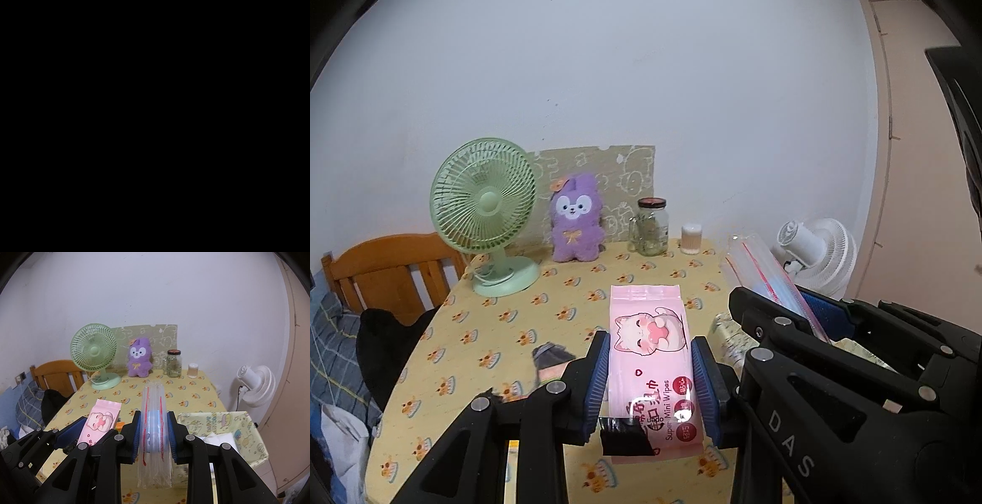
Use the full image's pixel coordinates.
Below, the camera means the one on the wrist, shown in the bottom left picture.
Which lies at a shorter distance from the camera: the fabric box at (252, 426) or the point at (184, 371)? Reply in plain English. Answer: That would be the fabric box at (252, 426).
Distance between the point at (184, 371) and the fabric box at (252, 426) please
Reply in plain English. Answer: Roughly 54.7 centimeters in a straight line.
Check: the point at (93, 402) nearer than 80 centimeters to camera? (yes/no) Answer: Yes
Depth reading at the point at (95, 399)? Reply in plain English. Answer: The camera is 49.0 centimeters from the point at (95, 399).
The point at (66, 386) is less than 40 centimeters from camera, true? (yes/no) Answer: No
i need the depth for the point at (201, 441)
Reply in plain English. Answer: 7.2 centimeters, roughly.
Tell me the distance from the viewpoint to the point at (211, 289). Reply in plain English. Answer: Close to 47.0 centimeters.
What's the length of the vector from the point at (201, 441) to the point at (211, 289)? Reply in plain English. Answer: Best guess: 77.7 centimeters.
